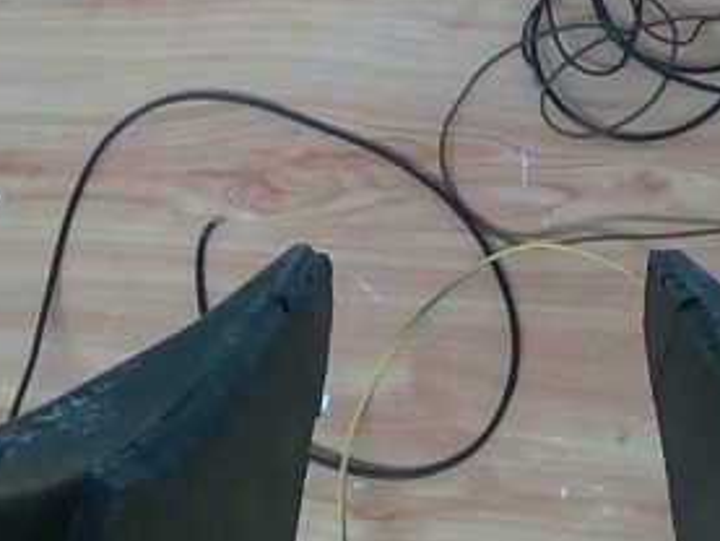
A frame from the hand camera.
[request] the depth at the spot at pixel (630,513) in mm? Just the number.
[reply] 332
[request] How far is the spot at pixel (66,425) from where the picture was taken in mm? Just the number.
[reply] 89
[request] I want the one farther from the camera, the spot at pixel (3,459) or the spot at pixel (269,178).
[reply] spot at pixel (269,178)
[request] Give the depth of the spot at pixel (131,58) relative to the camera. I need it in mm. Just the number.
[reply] 422
